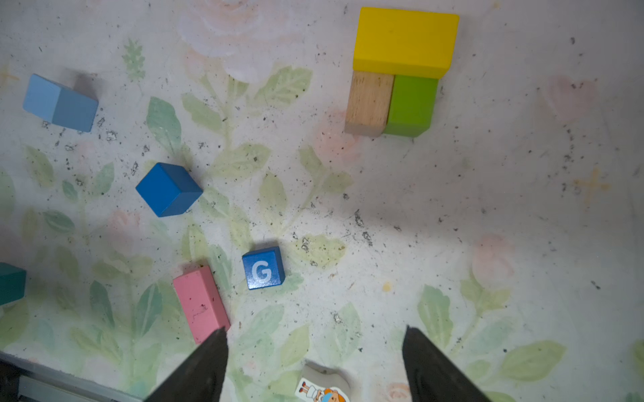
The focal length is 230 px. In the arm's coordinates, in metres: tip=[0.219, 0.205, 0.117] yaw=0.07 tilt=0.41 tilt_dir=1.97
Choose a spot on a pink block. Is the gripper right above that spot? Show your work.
Pink block: at (195, 288)
Going straight down, the gripper lands at: (330, 261)
Gap right in the image ≈ -0.118 m
Gap up in the image ≈ -0.022 m
Image right, in the arm's axes = (cos(yaw), sin(yaw)) = (cos(0.07), sin(0.07)) = (0.998, 0.070)
Image up, in the arm's axes = (-sin(yaw), cos(yaw)) = (-0.070, 0.998)
Move = gap right × image right + gap up × image up = -0.118 × (0.998, 0.070) + (-0.022) × (-0.070, 0.998) = (-0.116, -0.030) m
Goal = tip + move = (0.219, 0.205) + (-0.116, -0.030) = (0.103, 0.175) m
Distance to move = √((-0.116)² + (-0.030)²) = 0.120 m
Lined up (within 0.02 m)? 0.120 ≥ 0.02, so no
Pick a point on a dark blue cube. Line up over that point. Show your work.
Dark blue cube: at (168, 189)
Going straight down, the gripper lands at: (330, 261)
Gap right in the image ≈ -0.127 m
Gap up in the image ≈ 0.060 m
Image right, in the arm's axes = (cos(yaw), sin(yaw)) = (cos(0.07), sin(0.07)) = (0.998, 0.070)
Image up, in the arm's axes = (-sin(yaw), cos(yaw)) = (-0.070, 0.998)
Move = gap right × image right + gap up × image up = -0.127 × (0.998, 0.070) + 0.060 × (-0.070, 0.998) = (-0.131, 0.051) m
Goal = tip + move = (0.219, 0.205) + (-0.131, 0.051) = (0.088, 0.256) m
Distance to move = √((-0.131)² + 0.051²) = 0.141 m
Lined up to begin with (within 0.02 m)? 0.141 ≥ 0.02, so no
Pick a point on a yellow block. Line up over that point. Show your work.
Yellow block: at (406, 42)
Going straight down, the gripper lands at: (330, 261)
Gap right in the image ≈ 0.049 m
Gap up in the image ≈ 0.144 m
Image right, in the arm's axes = (cos(yaw), sin(yaw)) = (cos(0.07), sin(0.07)) = (0.998, 0.070)
Image up, in the arm's axes = (-sin(yaw), cos(yaw)) = (-0.070, 0.998)
Move = gap right × image right + gap up × image up = 0.049 × (0.998, 0.070) + 0.144 × (-0.070, 0.998) = (0.039, 0.147) m
Goal = tip + move = (0.219, 0.205) + (0.039, 0.147) = (0.258, 0.352) m
Distance to move = √(0.039² + 0.147²) = 0.152 m
Lined up to begin with (within 0.02 m)? 0.152 ≥ 0.02, so no
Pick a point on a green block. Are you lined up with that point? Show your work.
Green block: at (414, 89)
Going straight down, the gripper lands at: (330, 261)
Gap right in the image ≈ 0.060 m
Gap up in the image ≈ 0.123 m
Image right, in the arm's axes = (cos(yaw), sin(yaw)) = (cos(0.07), sin(0.07)) = (0.998, 0.070)
Image up, in the arm's axes = (-sin(yaw), cos(yaw)) = (-0.070, 0.998)
Move = gap right × image right + gap up × image up = 0.060 × (0.998, 0.070) + 0.123 × (-0.070, 0.998) = (0.051, 0.127) m
Goal = tip + move = (0.219, 0.205) + (0.051, 0.127) = (0.270, 0.332) m
Distance to move = √(0.051² + 0.127²) = 0.137 m
Lined up (within 0.02 m)? 0.137 ≥ 0.02, so no
